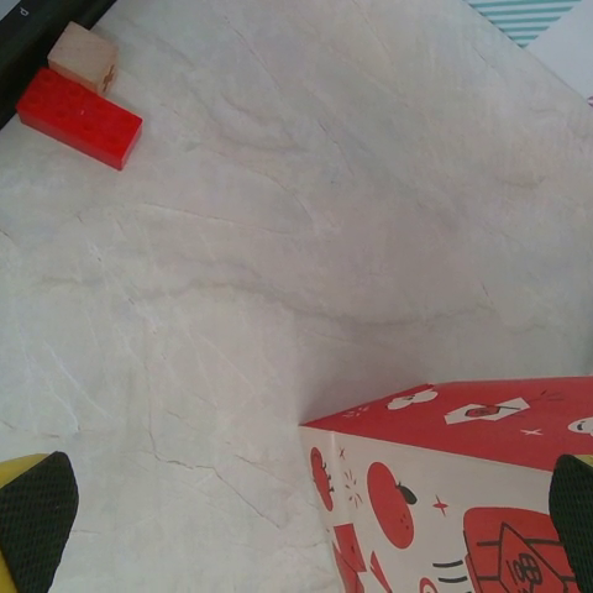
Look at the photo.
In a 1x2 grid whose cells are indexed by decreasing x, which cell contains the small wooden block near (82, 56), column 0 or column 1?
Column 1
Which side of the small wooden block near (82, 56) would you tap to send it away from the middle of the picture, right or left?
Right
